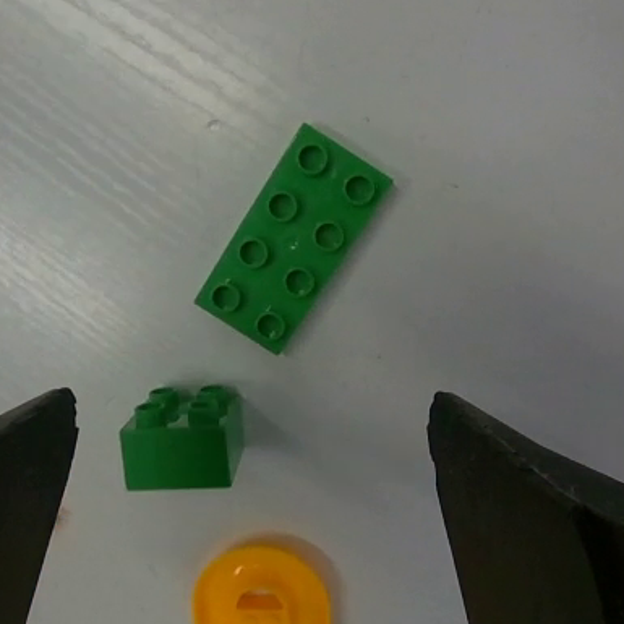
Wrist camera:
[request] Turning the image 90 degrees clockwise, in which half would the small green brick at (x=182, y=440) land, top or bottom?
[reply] Top
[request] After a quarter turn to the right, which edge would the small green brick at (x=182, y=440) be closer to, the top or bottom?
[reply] Top
